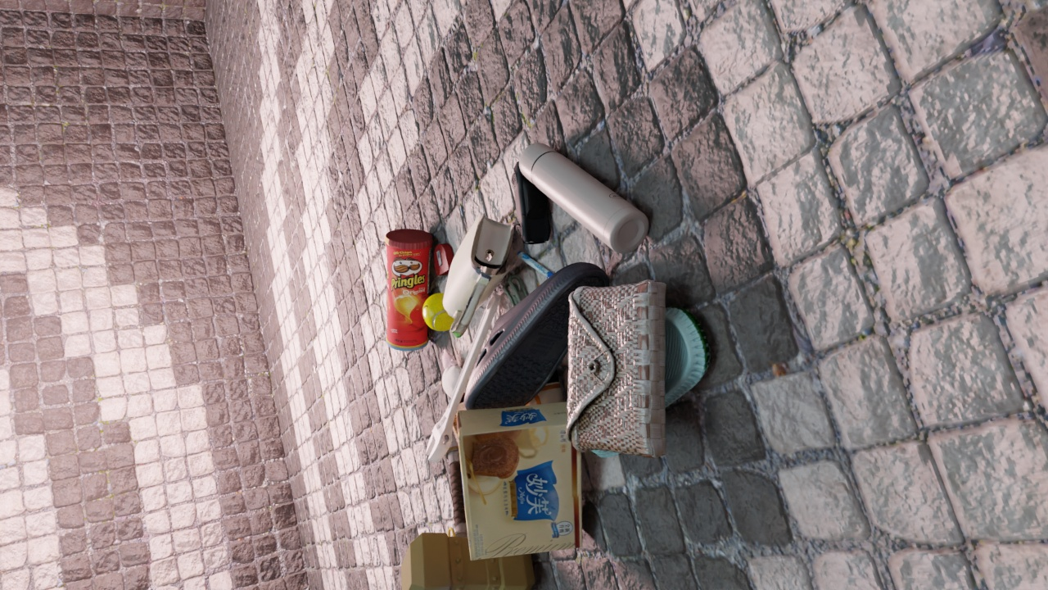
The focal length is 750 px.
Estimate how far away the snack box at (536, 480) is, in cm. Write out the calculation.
Edges: (517, 407), (517, 555)
Real size across the view ~ 19.3 cm
Size in pixels = 555 - 407 = 148 px
Depth = focal length * real size / size in pixels = 750 * 19.3 / 148 = 97.8 cm
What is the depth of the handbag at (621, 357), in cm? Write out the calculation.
Edges: (622, 284), (621, 454)
Real size across the view ~ 18.2 cm
Size in pixels = sqrt((622 - 621)**2 + (454 - 284)**2) = 170 px
Depth = focal length * real size / size in pixels = 750 * 18.2 / 170 = 80.3 cm
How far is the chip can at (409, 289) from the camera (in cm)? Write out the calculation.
Edges: (409, 229), (409, 351)
Real size across the view ~ 22.6 cm
Size in pixels = 351 - 229 = 122 px
Depth = focal length * real size / size in pixels = 750 * 22.6 / 122 = 138.9 cm
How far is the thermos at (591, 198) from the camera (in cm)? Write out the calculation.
Edges: (522, 150), (643, 241)
Real size across the view ~ 18.3 cm
Size in pixels = sqrt((643 - 522)**2 + (241 - 150)**2) = 151 px
Depth = focal length * real size / size in pixels = 750 * 18.3 / 151 = 90.9 cm
